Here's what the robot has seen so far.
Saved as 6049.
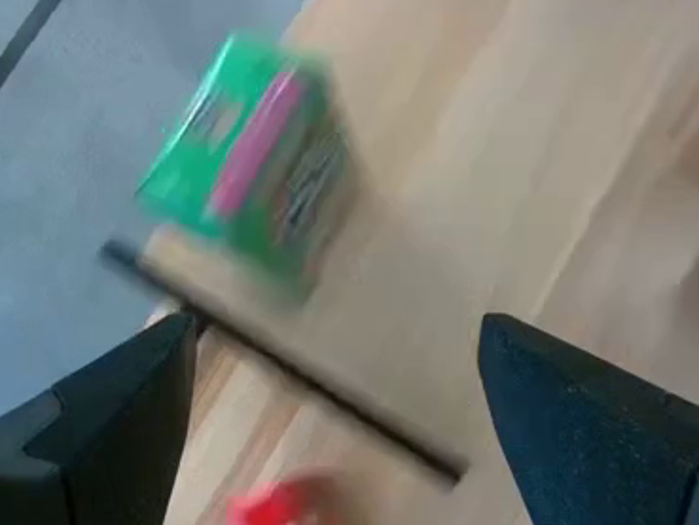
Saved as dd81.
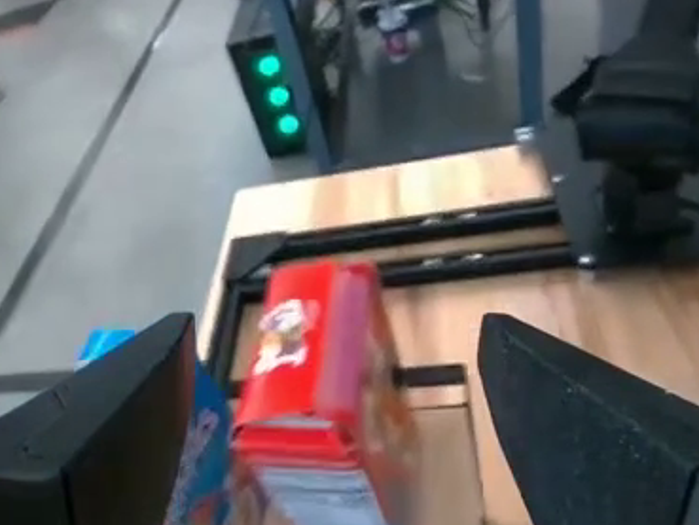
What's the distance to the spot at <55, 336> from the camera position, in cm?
Roughly 188.7 cm.
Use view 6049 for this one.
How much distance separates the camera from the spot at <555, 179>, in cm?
Roughly 30.9 cm.
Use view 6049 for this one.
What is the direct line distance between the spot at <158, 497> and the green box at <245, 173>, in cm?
Roughly 13.2 cm.
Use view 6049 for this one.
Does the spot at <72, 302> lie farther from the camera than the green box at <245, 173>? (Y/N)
Y.
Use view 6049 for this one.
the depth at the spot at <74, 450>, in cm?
Roughly 5.9 cm.
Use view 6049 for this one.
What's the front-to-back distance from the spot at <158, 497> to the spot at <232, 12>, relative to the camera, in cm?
Roughly 148.0 cm.
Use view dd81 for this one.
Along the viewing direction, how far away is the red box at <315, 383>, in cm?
Roughly 19.0 cm.
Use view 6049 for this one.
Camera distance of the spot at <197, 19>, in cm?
Roughly 157.6 cm.
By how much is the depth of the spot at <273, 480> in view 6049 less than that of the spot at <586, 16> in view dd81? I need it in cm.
194.7 cm.
